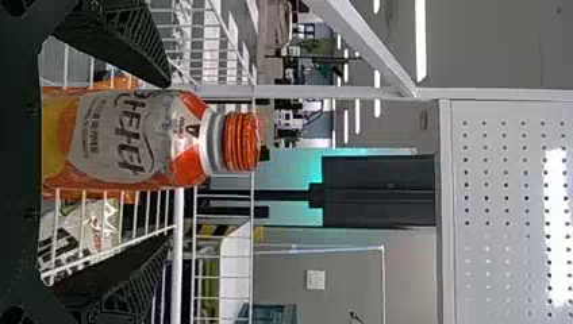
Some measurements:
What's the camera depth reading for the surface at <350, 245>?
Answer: 6.5 feet.
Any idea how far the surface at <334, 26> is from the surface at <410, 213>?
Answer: 4.2 feet.
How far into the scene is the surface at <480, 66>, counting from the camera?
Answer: 8.6 feet.
